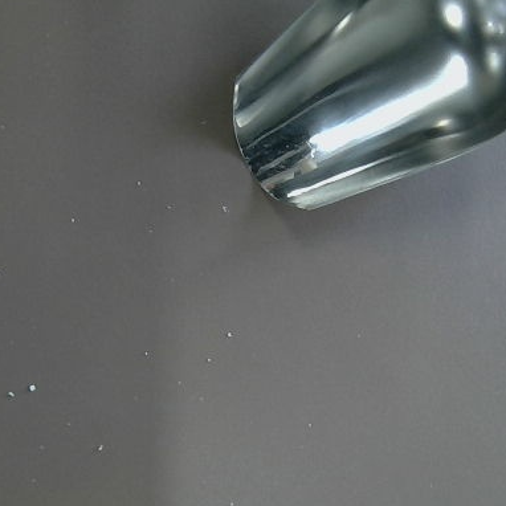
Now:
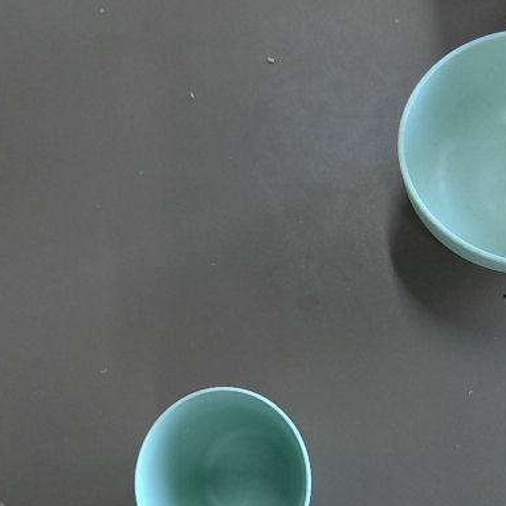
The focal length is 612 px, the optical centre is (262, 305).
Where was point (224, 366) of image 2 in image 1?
out of view
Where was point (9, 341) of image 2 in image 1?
out of view
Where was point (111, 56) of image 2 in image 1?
out of view
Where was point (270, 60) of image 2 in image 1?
out of view
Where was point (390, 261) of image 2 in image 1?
out of view
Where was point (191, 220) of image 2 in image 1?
out of view
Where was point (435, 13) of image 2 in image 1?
out of view
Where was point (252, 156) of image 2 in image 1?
out of view
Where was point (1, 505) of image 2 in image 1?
out of view
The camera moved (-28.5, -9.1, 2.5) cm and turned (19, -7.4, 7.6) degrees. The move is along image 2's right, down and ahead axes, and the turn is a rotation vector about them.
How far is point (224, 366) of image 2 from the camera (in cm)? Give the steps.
In image 1: out of view, so can't triangulate
Estimated depth ~ 35.5 cm
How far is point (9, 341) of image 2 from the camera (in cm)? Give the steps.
In image 1: out of view, so can't triangulate
Estimated depth ~ 37.7 cm
